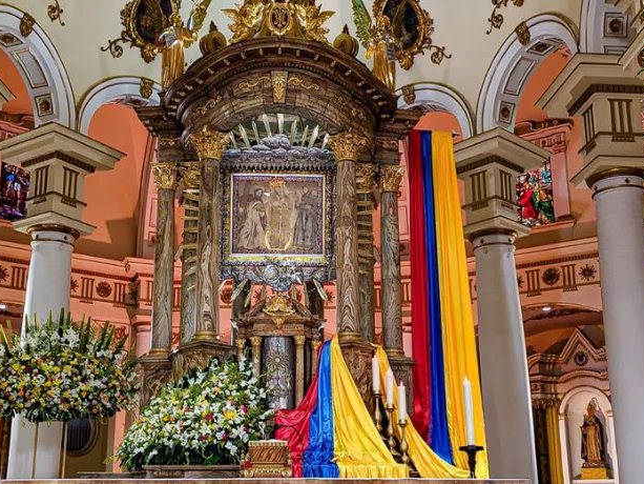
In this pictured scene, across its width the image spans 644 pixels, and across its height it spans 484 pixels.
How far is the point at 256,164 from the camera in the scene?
11.1 meters

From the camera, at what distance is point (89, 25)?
13272 millimetres

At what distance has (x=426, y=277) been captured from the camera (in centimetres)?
1110

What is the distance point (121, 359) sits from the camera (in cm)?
1039

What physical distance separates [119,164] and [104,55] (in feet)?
19.8

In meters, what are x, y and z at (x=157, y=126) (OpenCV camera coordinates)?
(-1.95, -1.36, 11.44)

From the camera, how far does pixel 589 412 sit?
19776mm

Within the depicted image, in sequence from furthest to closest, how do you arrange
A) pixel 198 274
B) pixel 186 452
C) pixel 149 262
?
pixel 149 262, pixel 198 274, pixel 186 452

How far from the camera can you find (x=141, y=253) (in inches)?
749

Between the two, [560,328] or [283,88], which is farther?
[560,328]

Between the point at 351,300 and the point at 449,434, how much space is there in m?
1.73

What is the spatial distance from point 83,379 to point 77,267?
8.58m

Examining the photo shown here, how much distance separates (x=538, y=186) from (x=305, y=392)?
433 inches

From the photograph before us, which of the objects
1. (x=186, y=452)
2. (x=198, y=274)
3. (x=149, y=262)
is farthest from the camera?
(x=149, y=262)

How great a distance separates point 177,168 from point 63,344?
2.55 meters

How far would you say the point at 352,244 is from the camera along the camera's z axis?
10.4 m

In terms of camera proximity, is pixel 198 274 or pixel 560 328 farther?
pixel 560 328

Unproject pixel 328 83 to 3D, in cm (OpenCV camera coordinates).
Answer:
(7, -172, 1056)

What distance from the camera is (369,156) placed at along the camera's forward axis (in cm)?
1120

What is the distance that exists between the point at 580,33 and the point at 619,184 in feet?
6.82

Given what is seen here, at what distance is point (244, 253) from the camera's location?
10.7m

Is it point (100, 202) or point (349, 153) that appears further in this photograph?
point (100, 202)

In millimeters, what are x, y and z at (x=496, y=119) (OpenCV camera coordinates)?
(2465, -1732, 13844)
